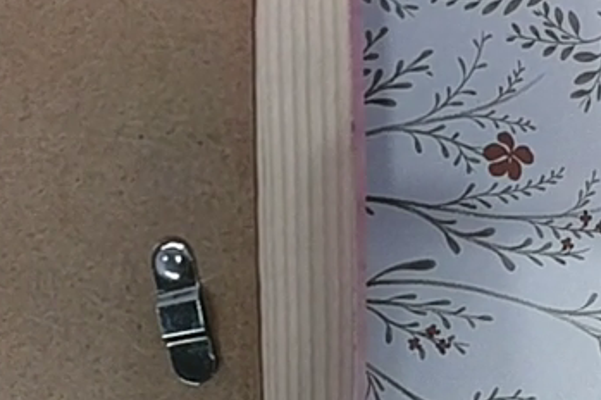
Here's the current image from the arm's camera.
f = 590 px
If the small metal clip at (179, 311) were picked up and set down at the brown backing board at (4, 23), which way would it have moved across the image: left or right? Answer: left
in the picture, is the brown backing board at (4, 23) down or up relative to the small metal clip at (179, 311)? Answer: up
